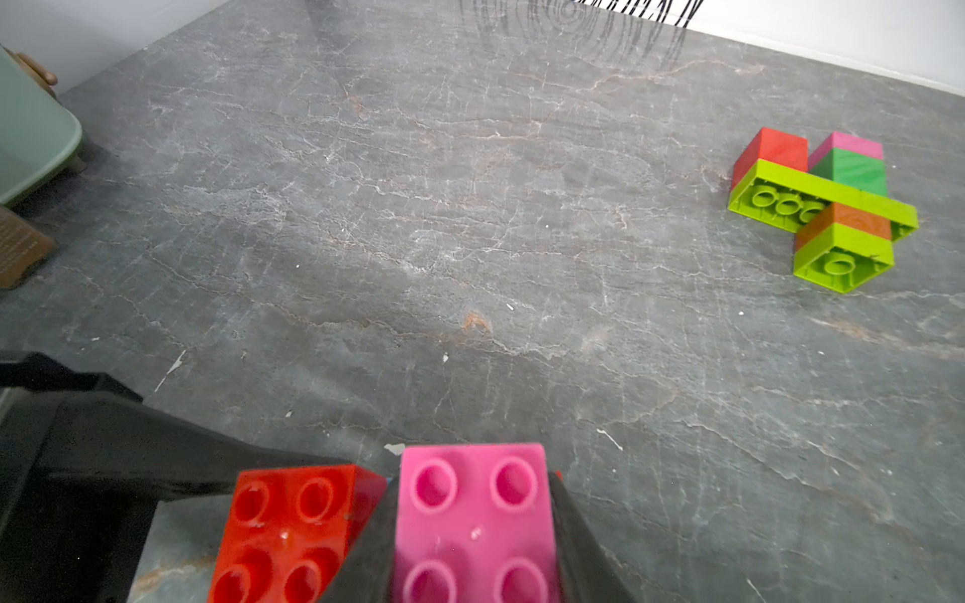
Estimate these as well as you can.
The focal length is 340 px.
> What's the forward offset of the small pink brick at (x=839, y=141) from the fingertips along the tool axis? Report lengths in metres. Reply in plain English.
The gripper's remaining advance to be level with the small pink brick at (x=839, y=141) is 0.213 metres.
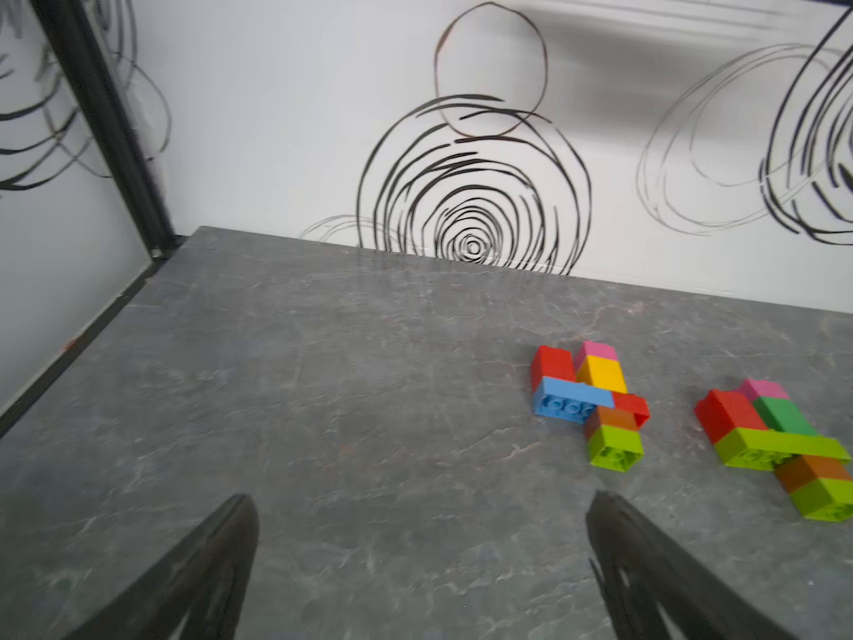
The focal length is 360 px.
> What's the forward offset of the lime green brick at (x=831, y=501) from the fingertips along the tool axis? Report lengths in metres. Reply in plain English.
The gripper's remaining advance to be level with the lime green brick at (x=831, y=501) is 0.130 metres.
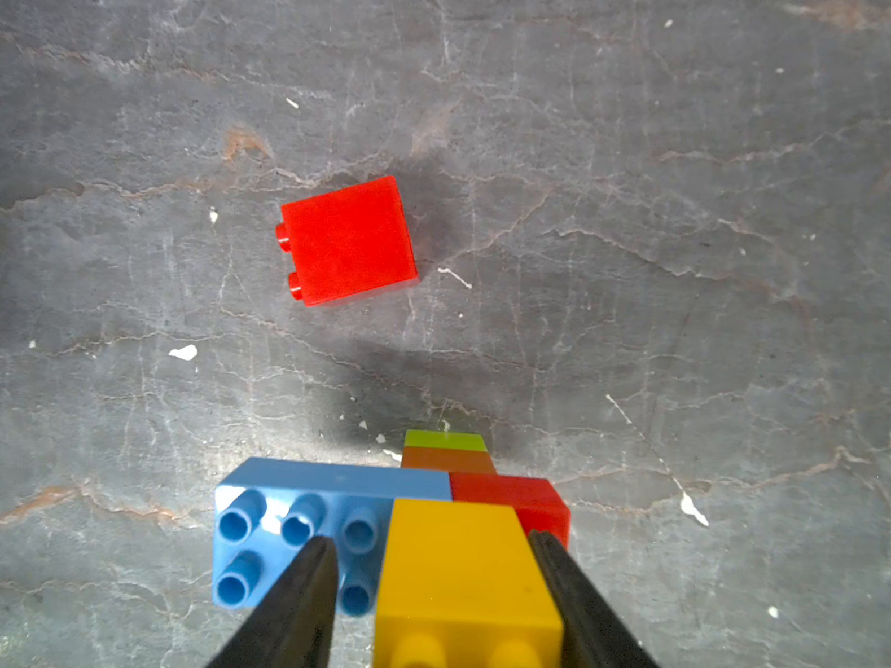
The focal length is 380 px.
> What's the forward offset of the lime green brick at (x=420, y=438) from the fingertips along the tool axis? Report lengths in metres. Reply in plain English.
The gripper's remaining advance to be level with the lime green brick at (x=420, y=438) is 0.055 metres.
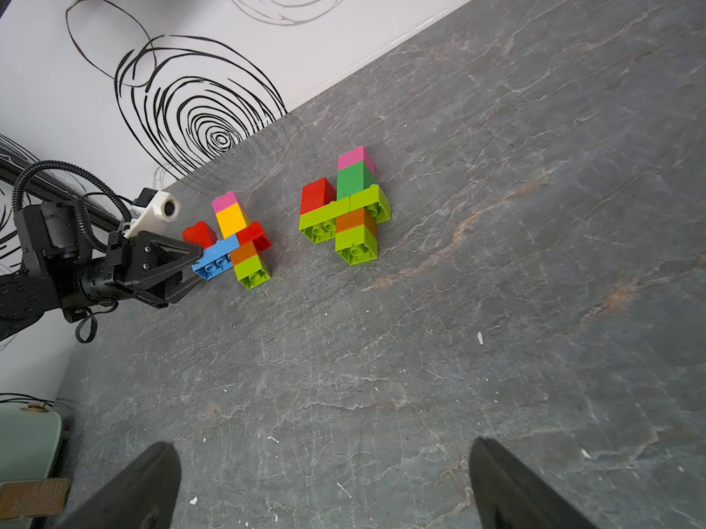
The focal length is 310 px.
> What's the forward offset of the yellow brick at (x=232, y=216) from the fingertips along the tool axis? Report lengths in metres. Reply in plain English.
The gripper's remaining advance to be level with the yellow brick at (x=232, y=216) is 0.344 metres.
